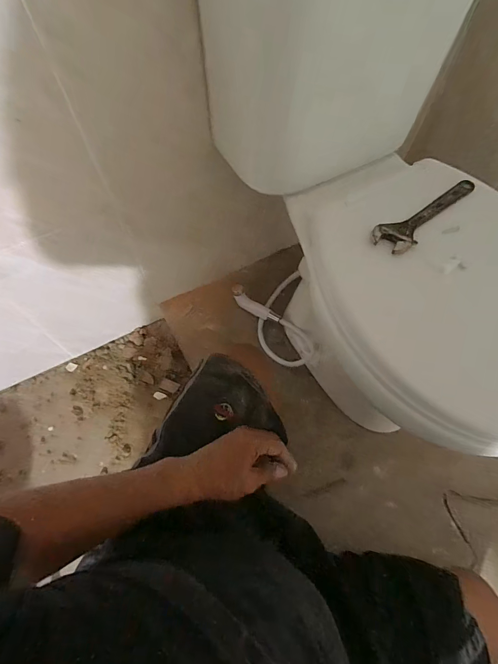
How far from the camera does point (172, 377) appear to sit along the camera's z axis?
0.903 meters

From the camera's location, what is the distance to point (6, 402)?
0.871 meters

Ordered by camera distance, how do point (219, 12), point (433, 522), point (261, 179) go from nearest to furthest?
point (219, 12) → point (261, 179) → point (433, 522)

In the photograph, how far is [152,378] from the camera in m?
0.907

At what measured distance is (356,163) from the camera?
1.861ft

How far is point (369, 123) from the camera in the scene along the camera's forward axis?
526 millimetres

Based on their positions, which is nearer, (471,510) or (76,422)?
(471,510)

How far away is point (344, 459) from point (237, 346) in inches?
14.10

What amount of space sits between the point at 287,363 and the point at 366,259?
40.2cm

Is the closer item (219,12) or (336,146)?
(219,12)

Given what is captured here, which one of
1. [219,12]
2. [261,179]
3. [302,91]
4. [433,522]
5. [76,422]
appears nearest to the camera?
[219,12]

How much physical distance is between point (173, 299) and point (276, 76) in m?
0.551

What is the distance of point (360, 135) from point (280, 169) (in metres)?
0.129

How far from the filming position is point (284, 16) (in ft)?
1.438

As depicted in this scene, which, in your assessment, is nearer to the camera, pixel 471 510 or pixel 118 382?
pixel 471 510

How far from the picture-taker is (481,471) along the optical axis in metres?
0.755

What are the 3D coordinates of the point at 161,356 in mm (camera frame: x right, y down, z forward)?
(-230, 65, 924)

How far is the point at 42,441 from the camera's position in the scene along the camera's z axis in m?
0.839

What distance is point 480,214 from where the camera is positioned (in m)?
0.495

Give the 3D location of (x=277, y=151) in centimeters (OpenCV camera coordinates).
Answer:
(4.3, -27.7, 54.0)

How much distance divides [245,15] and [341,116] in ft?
0.585

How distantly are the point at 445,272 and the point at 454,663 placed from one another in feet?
1.711

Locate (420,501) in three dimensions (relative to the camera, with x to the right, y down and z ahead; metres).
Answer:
(0.350, 0.347, 0.717)
